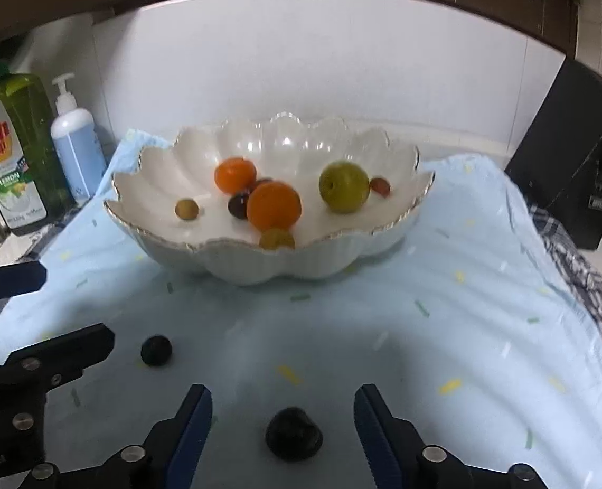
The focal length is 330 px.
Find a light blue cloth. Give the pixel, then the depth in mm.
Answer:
(437, 336), 202 mm

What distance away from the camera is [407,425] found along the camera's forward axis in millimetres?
84

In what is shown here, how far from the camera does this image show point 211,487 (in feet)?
0.404

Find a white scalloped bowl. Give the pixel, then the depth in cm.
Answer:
(384,241), 21.5 cm

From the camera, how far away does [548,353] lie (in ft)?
0.602

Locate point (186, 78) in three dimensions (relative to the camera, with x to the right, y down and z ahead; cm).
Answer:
(-14.0, -21.9, 36.3)

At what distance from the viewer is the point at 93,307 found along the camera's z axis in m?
0.219

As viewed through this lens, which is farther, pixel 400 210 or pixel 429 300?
pixel 400 210

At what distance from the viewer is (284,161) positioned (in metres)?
0.383

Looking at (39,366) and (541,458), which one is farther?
(541,458)

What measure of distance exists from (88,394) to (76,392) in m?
0.011

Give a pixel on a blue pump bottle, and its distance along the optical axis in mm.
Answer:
(78, 146), 325 mm

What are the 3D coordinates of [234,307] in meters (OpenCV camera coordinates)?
(-0.047, 0.043, 0.222)

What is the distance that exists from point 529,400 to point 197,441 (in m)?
0.199

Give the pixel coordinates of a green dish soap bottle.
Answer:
(15, 146)

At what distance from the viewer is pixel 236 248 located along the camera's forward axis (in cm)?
17.0

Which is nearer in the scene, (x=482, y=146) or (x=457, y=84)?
(x=457, y=84)

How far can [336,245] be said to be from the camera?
183 millimetres

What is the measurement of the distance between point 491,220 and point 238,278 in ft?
0.953

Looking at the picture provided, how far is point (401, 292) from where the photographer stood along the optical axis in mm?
235

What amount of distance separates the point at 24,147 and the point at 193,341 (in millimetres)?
335

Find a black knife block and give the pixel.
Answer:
(574, 151)
